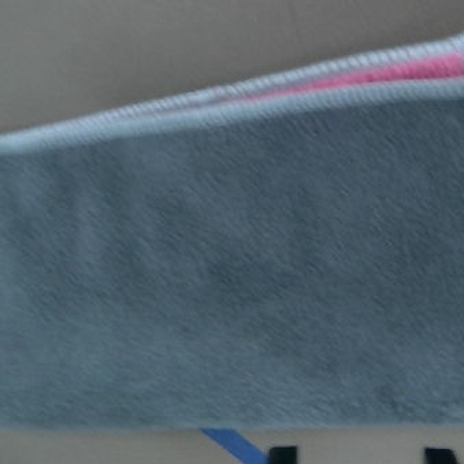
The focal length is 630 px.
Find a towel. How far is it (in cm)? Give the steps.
Location: (296, 248)
Edges: (190, 93), (258, 427)
Size in the image = sqrt((258 - 190)**2 + (427 - 93)**2) = 341 px
Real size ~ 12.5 cm
Distance = focal length * real size / size in the image = 630 * 12.5 / 341 = 23.1 cm
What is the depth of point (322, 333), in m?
0.221
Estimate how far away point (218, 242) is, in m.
0.227
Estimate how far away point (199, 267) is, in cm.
23.0
